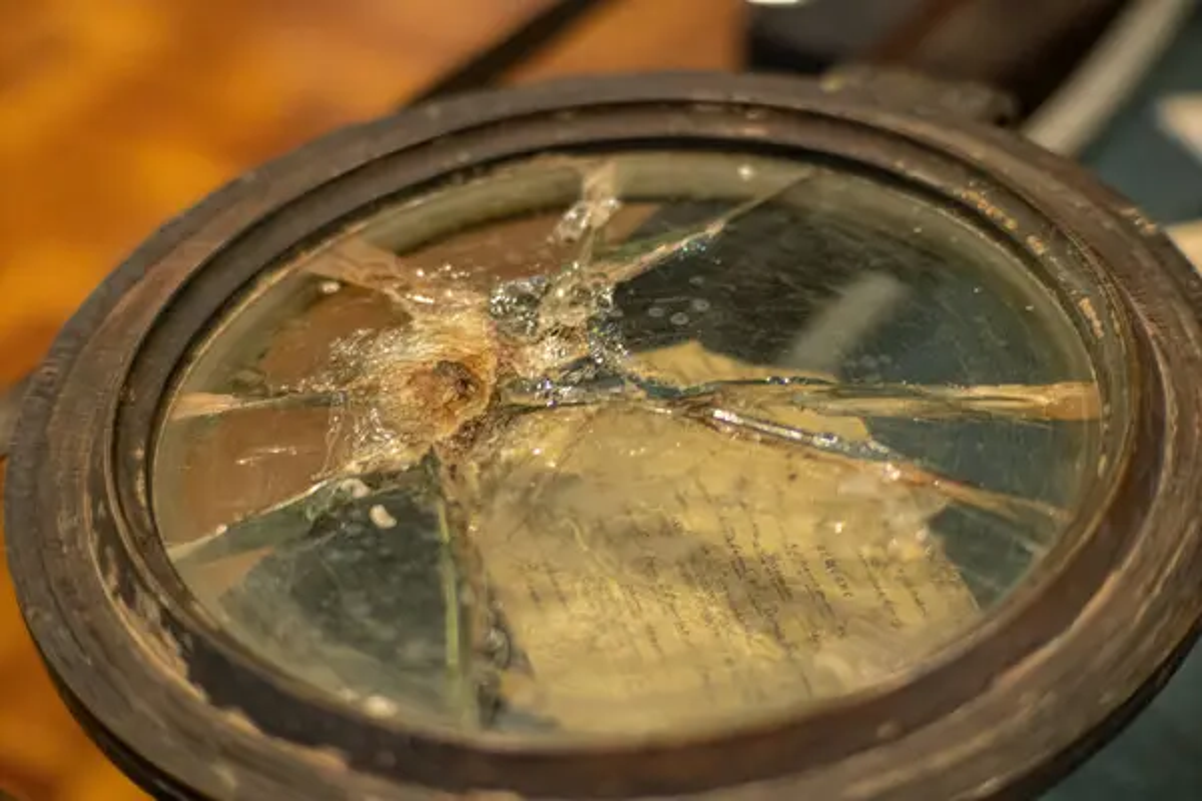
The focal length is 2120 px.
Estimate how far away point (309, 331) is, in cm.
57.0
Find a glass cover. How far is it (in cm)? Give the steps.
Position in the image: (626, 449)
Opposite edges: (153, 489), (1098, 401)
Size in pixels = sqrt((1098 - 153)^2 + (489 - 401)^2) = 949 px
Actual size: about 23.5 cm
Distance from the camera = focal length * actual size / size in pixels = 2120 * 23.5 / 949 = 52.5 cm
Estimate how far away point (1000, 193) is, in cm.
56.9
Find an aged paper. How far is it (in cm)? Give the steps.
Position in the image: (702, 565)
Opposite edges: (473, 545), (966, 589)
Size in pixels = sqrt((966 - 473)^2 + (589 - 545)^2) = 495 px
Actual size: about 11.5 cm
Distance from the camera = focal length * actual size / size in pixels = 2120 * 11.5 / 495 = 49.3 cm
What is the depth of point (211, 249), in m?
0.58
